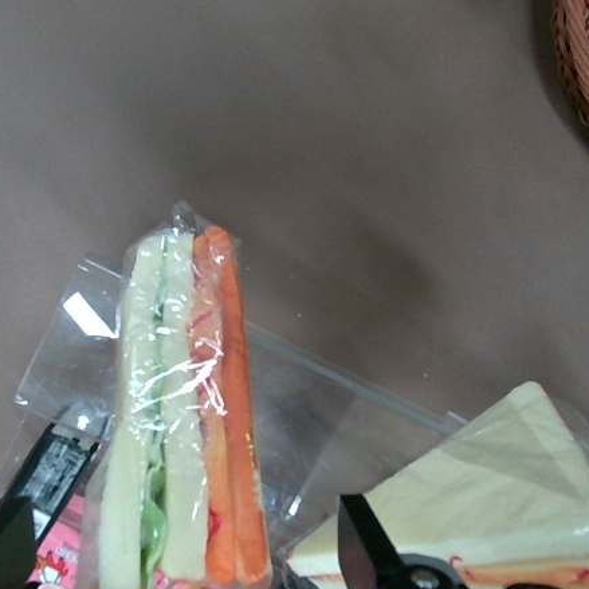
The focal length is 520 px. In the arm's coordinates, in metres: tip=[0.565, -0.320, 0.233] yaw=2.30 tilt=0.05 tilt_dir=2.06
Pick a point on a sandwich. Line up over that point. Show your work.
Sandwich: pixel (184, 428)
Going straight down, the gripper lands at: (191, 494)
Gap right in the picture ≈ -0.002 m
Gap up in the picture ≈ 0.015 m
Picture right, in the arm's axes = (cos(yaw), sin(yaw)) = (cos(2.30), sin(2.30)) = (-0.666, 0.746)
Picture up, in the arm's axes = (-sin(yaw), cos(yaw)) = (-0.746, -0.666)
Move = gap right * picture right + gap up * picture up = -0.002 * (-0.666, 0.746) + 0.015 * (-0.746, -0.666) = (-0.010, -0.011) m
New position = tip + move = (0.565, -0.320) + (-0.010, -0.011) = (0.555, -0.331) m
Distance to move = sqrt((-0.010)^2 + (-0.011)^2) = 0.015 m
Lined up already (within 0.02 m)? 0.015 < 0.02, so yes
